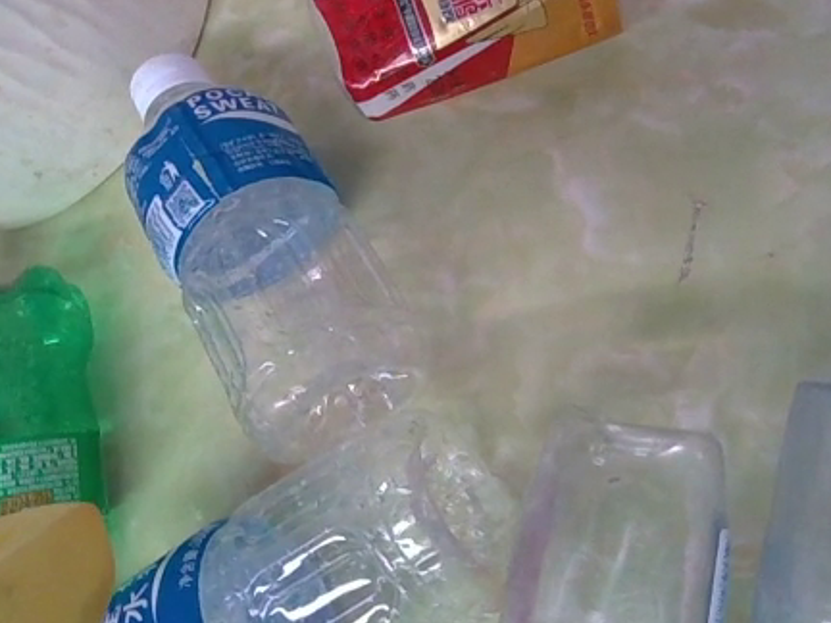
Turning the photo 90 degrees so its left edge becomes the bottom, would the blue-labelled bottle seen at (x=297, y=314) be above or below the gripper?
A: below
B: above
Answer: A
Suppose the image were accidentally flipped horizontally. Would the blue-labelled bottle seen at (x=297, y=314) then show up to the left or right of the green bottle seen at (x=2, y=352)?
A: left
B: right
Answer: A
